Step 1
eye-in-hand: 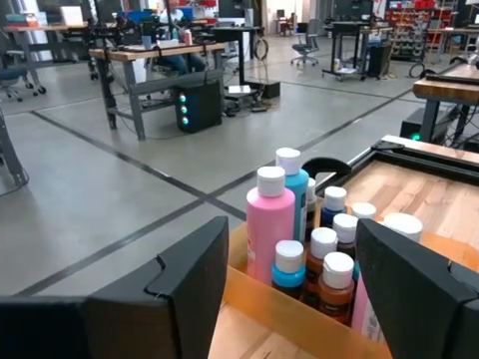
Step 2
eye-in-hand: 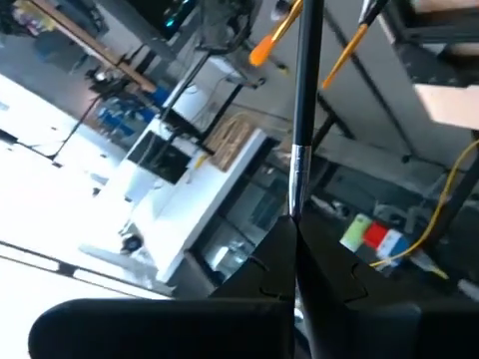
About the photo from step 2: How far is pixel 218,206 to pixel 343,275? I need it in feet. Approximately 18.2 feet
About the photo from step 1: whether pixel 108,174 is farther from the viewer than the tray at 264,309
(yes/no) Yes
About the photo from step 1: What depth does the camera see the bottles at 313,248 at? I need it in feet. Approximately 1.1 feet
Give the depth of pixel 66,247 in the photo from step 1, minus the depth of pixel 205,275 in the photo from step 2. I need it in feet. -10.5 feet
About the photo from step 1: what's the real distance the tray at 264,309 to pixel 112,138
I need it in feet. Approximately 11.1 feet
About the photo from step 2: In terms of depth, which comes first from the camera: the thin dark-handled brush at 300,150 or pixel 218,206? The thin dark-handled brush at 300,150
